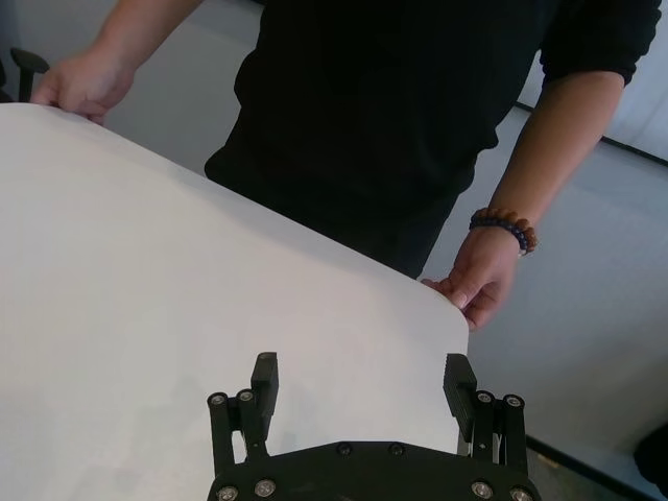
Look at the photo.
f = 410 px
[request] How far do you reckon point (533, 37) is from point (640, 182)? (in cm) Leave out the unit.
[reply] 86.2
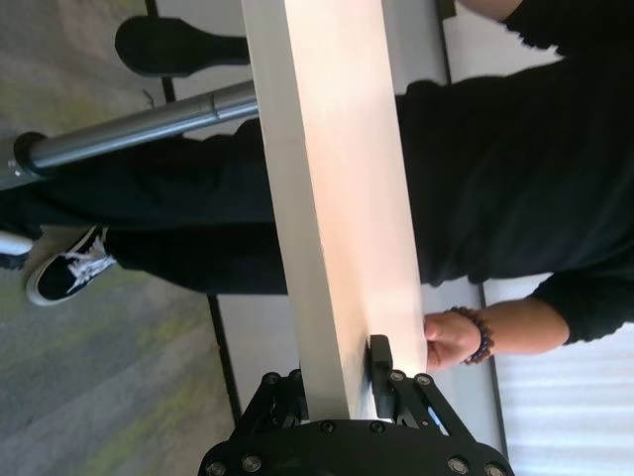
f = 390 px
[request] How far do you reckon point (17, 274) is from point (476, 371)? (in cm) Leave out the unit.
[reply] 133.4
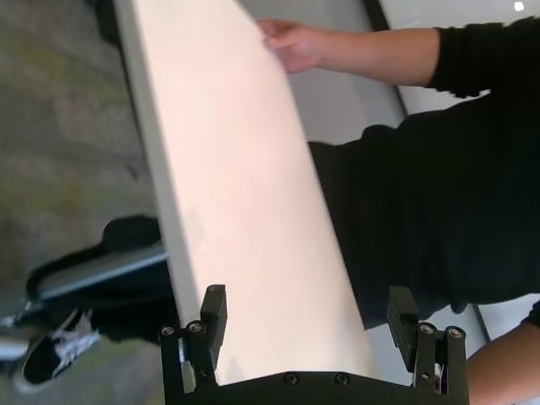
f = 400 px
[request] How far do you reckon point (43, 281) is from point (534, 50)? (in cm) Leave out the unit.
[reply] 78.7
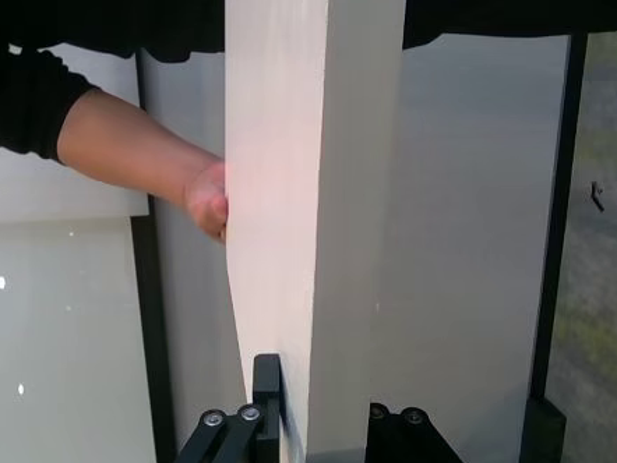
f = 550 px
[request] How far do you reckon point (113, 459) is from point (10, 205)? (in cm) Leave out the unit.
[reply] 69.4
